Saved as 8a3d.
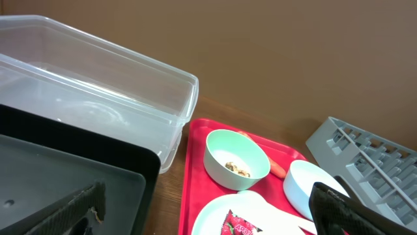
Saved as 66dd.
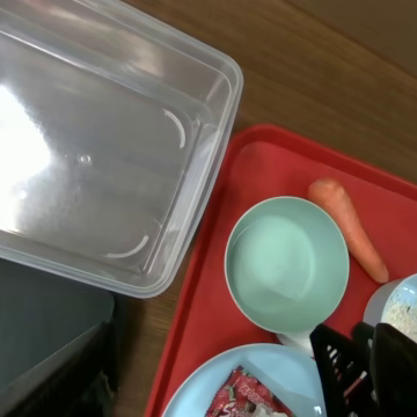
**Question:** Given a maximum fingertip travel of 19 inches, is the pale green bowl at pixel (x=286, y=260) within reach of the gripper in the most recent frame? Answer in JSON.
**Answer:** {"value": true}

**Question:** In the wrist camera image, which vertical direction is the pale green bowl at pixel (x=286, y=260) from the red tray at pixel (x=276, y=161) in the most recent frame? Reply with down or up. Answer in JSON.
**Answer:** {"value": "down"}

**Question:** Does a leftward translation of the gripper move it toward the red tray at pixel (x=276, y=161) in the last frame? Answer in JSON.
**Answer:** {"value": false}

